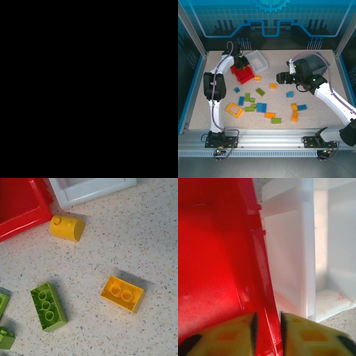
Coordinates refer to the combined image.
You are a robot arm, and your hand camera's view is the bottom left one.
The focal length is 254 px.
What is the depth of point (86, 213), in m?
0.410
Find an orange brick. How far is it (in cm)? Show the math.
Pixel: (122, 293)
Opposite edges: (105, 284), (140, 302)
Span in pixels = sqrt((140 - 105)**2 + (302 - 284)**2) = 39 px
True span ~ 5.1 cm
Depth = focal length * true span / span in pixels = 254 * 5.1 / 39 = 33.2 cm
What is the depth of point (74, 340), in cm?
34.6
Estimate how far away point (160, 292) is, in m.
0.327
